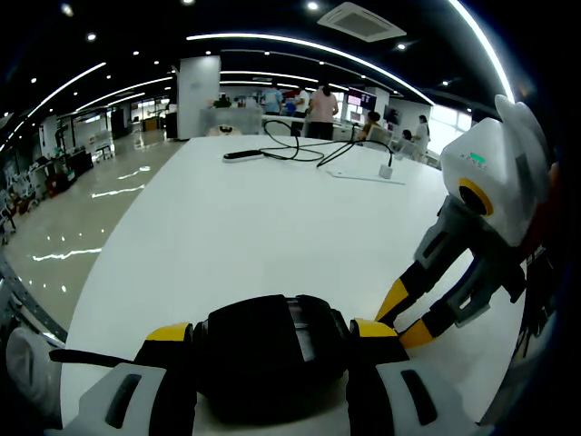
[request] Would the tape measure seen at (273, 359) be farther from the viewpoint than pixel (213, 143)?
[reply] nope
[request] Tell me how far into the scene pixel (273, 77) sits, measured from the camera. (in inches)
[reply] roughly 178.8 inches
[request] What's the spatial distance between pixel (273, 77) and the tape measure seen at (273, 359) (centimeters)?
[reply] roughly 649.0 centimeters
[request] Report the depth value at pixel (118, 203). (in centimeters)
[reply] roughly 156.0 centimeters
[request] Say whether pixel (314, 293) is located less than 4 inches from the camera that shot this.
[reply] nope
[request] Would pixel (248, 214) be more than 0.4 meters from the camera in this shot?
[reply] nope
